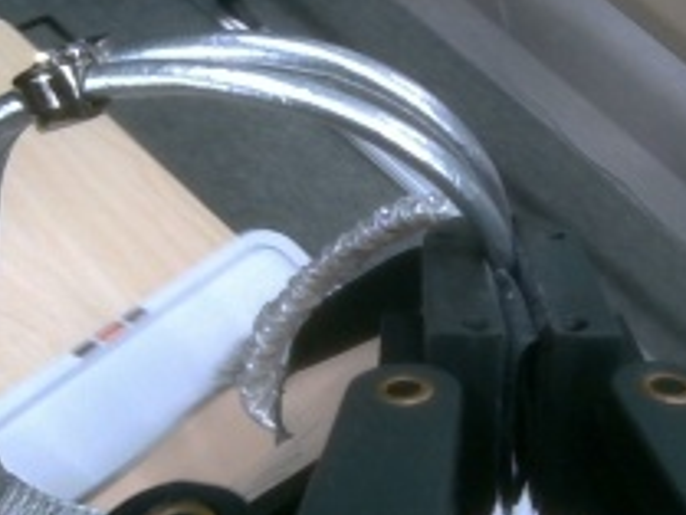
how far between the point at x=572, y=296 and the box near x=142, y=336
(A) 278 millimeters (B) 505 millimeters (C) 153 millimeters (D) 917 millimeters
(A)
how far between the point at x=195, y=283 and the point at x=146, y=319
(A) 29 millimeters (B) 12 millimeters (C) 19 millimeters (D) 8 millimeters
(A)
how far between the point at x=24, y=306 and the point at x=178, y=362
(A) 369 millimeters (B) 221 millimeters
(B)
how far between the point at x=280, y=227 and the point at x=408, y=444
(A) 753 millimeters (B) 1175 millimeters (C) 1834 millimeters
(B)
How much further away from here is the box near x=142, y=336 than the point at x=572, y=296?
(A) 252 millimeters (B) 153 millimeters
(A)
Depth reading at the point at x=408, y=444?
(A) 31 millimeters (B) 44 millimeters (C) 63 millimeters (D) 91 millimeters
(C)
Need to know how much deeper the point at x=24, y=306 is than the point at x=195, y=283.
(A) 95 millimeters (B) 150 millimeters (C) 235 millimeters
(B)
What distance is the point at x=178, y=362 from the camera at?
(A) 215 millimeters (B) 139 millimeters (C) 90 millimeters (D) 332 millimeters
(D)
